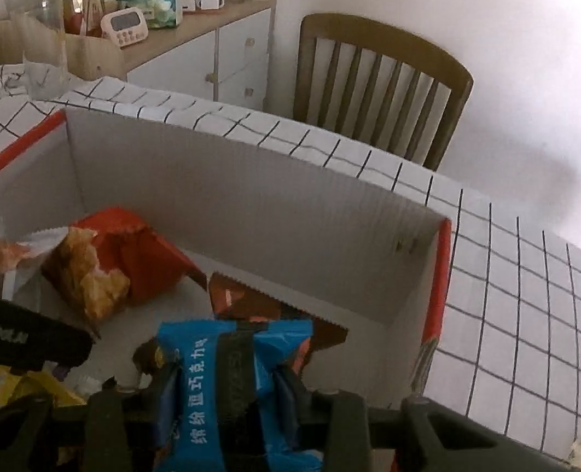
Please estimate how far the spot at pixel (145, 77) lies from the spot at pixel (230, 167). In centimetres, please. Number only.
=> 41.3
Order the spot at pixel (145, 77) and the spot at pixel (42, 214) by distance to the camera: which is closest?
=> spot at pixel (42, 214)
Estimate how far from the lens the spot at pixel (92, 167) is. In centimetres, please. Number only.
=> 27.5
